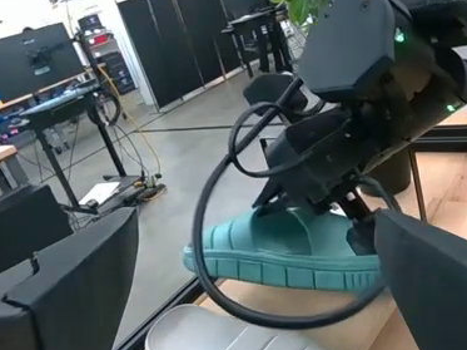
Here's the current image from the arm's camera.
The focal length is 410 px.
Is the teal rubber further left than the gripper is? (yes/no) No.
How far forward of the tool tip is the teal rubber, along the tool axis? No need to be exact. ~217 millimetres.
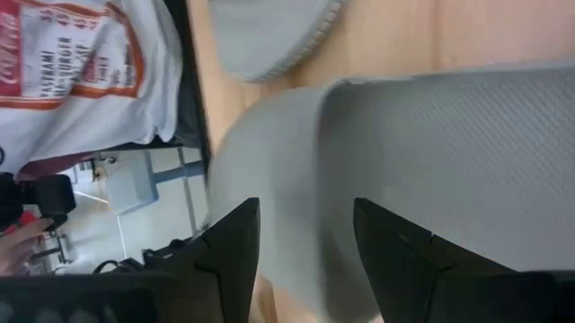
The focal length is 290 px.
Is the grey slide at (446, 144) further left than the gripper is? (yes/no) No.
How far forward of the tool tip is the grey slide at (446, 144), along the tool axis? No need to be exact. ~24 millimetres.
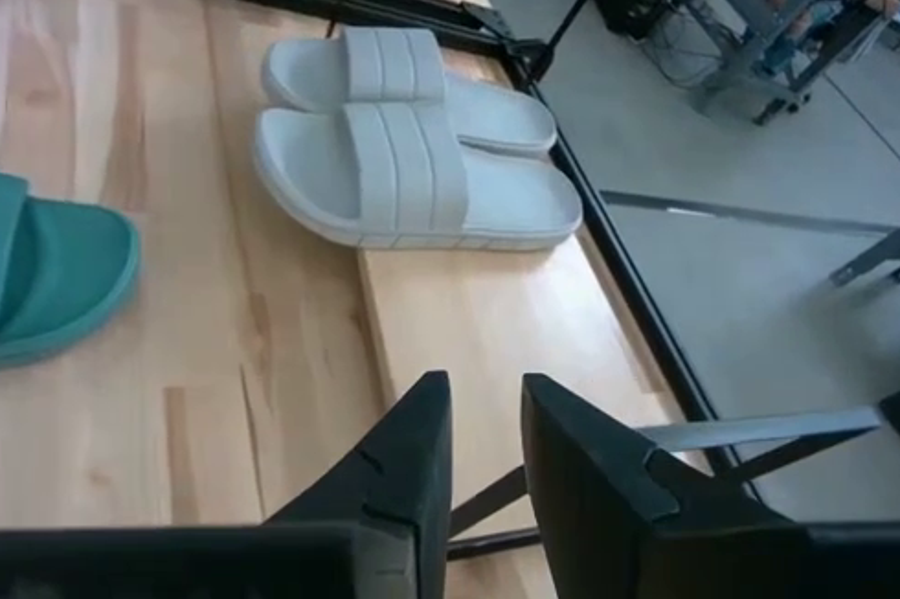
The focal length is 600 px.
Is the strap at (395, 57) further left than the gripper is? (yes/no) Yes.
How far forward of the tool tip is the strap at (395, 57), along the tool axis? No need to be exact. ~383 millimetres.
